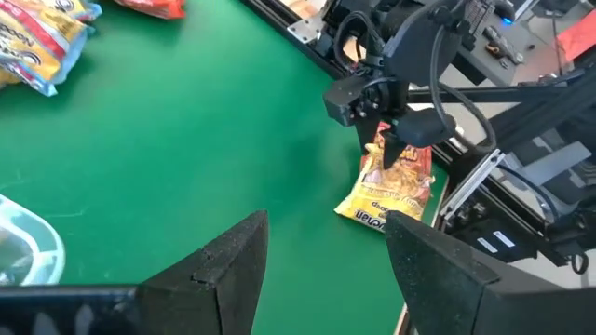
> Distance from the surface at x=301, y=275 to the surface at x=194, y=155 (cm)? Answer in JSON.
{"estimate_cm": 21}
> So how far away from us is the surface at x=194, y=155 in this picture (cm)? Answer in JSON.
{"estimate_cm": 40}
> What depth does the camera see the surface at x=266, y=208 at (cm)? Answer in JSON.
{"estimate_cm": 40}
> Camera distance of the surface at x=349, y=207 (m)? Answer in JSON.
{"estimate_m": 0.44}
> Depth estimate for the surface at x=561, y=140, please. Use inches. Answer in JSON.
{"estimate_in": 52}
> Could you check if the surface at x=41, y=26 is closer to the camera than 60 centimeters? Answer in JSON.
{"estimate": true}
